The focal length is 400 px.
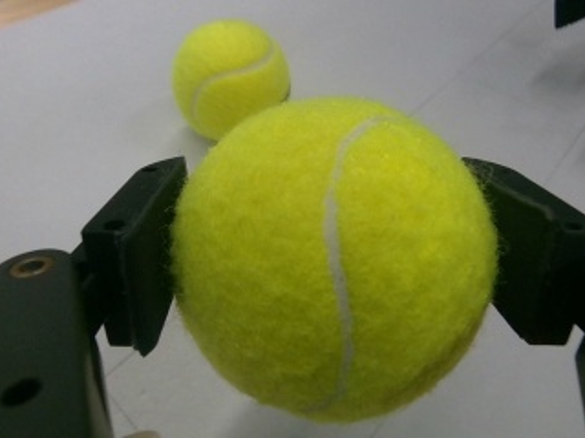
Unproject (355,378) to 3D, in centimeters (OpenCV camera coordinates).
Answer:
(1.2, 3.0, 7.4)

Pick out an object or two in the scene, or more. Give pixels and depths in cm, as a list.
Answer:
- held ball (333, 261): 6.8 cm

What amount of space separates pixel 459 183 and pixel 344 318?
35 mm

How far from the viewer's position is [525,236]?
0.085m

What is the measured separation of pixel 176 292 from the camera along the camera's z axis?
91 millimetres

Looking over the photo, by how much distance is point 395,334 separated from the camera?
0.230 ft

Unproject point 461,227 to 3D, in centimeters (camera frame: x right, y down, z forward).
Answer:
(3.2, 0.2, 7.4)

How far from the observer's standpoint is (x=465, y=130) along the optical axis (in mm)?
262

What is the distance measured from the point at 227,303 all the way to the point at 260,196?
0.022 meters

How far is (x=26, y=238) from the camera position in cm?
19.8

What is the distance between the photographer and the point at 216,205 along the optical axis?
0.252ft

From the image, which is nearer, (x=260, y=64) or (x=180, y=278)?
(x=180, y=278)

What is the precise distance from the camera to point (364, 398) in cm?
7.6

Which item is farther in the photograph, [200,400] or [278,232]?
[200,400]

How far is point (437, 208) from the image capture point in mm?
72

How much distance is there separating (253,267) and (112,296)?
3.1cm

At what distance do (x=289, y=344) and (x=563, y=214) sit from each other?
0.061 metres

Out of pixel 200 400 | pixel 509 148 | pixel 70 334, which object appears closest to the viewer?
pixel 70 334
